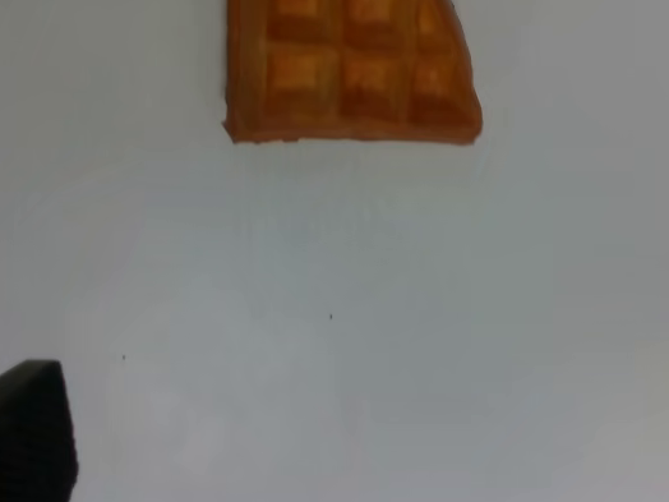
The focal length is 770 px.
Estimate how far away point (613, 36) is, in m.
0.293
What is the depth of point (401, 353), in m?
0.305
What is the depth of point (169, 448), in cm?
29.0
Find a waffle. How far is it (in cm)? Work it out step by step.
Position in the image: (347, 49)
Edges: (229, 23), (458, 23)
Size in pixels = 458 - 229 = 229 px
Actual size ≈ 7.2 cm
Distance from the camera = focal length × actual size / size in pixels = 770 × 7.2 / 229 = 24.2 cm
